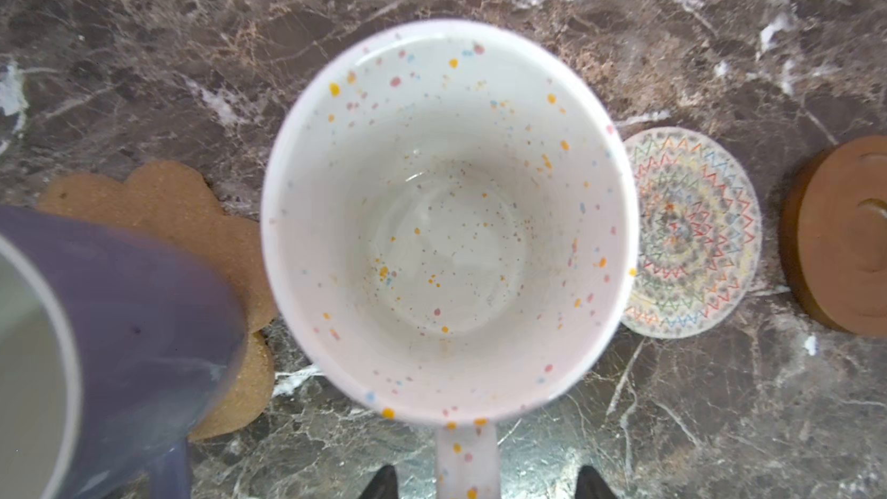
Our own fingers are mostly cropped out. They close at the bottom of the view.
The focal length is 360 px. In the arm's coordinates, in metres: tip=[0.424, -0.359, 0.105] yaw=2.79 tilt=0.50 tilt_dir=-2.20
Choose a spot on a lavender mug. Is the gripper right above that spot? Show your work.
Lavender mug: at (116, 350)
Where the gripper would land: (482, 488)
Gap right in the image ~ -0.093 m
Gap up in the image ~ 0.035 m
Image right, in the arm's axes = (cos(yaw), sin(yaw)) = (cos(2.79), sin(2.79)) = (-0.939, 0.344)
Image up, in the arm's axes = (-sin(yaw), cos(yaw)) = (-0.344, -0.939)
Move = gap right * image right + gap up * image up = -0.093 * (-0.939, 0.344) + 0.035 * (-0.344, -0.939) = (0.075, -0.065) m
Goal = tip + move = (0.424, -0.359) + (0.075, -0.065) = (0.499, -0.424) m
Distance to move = sqrt(0.075**2 + (-0.065)**2) = 0.099 m
Lined up (within 0.02 m)? 0.099 >= 0.02, so no
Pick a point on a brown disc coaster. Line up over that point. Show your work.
Brown disc coaster: at (871, 234)
Where the gripper would land: (482, 488)
Gap right in the image ~ 0.244 m
Gap up in the image ~ 0.078 m
Image right, in the arm's axes = (cos(yaw), sin(yaw)) = (cos(2.79), sin(2.79)) = (-0.939, 0.344)
Image up, in the arm's axes = (-sin(yaw), cos(yaw)) = (-0.344, -0.939)
Move = gap right * image right + gap up * image up = 0.244 * (-0.939, 0.344) + 0.078 * (-0.344, -0.939) = (-0.256, 0.011) m
Goal = tip + move = (0.424, -0.359) + (-0.256, 0.011) = (0.168, -0.348) m
Distance to move = sqrt((-0.256)**2 + 0.011**2) = 0.256 m
Lined up to begin with (within 0.02 m)? 0.256 >= 0.02, so no
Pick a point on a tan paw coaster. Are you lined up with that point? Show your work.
Tan paw coaster: at (170, 206)
Where the gripper would land: (482, 488)
Gap right in the image ~ -0.128 m
Gap up in the image ~ 0.085 m
Image right, in the arm's axes = (cos(yaw), sin(yaw)) = (cos(2.79), sin(2.79)) = (-0.939, 0.344)
Image up, in the arm's axes = (-sin(yaw), cos(yaw)) = (-0.344, -0.939)
Move = gap right * image right + gap up * image up = -0.128 * (-0.939, 0.344) + 0.085 * (-0.344, -0.939) = (0.091, -0.124) m
Goal = tip + move = (0.424, -0.359) + (0.091, -0.124) = (0.515, -0.483) m
Distance to move = sqrt(0.091**2 + (-0.124)**2) = 0.154 m
Lined up (within 0.02 m)? 0.154 >= 0.02, so no
